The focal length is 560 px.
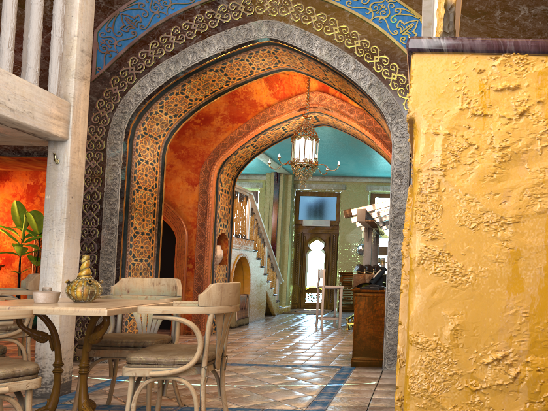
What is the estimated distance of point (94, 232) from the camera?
8330 millimetres

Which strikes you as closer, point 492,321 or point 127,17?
point 492,321

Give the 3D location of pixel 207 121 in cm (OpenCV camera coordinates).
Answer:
(-124, -159, 1162)

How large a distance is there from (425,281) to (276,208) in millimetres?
16974

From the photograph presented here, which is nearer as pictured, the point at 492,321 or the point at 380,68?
the point at 492,321

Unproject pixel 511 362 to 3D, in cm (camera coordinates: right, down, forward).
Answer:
(68, 45, 147)

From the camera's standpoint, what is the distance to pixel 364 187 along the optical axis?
18506 mm

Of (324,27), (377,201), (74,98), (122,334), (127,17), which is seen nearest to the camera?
(122,334)

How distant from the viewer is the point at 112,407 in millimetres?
5400

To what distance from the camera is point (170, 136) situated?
9405mm

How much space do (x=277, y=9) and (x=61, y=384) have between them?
17.4 ft

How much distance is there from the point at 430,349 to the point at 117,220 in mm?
7074

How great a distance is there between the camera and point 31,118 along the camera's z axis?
18.5 ft

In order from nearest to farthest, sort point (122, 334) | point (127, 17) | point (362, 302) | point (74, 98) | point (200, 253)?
point (122, 334), point (74, 98), point (362, 302), point (127, 17), point (200, 253)

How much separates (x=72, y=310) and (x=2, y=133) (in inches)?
111

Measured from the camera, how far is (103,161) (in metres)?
8.44

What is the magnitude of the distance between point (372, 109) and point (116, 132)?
3.45m

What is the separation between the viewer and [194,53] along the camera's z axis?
8180 mm

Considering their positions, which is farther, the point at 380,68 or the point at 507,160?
the point at 380,68

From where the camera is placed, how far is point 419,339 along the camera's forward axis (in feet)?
5.11

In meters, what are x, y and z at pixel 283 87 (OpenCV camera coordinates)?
(0.18, -2.23, 11.11)

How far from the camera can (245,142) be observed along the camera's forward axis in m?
11.4

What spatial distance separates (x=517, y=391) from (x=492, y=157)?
2.28 ft
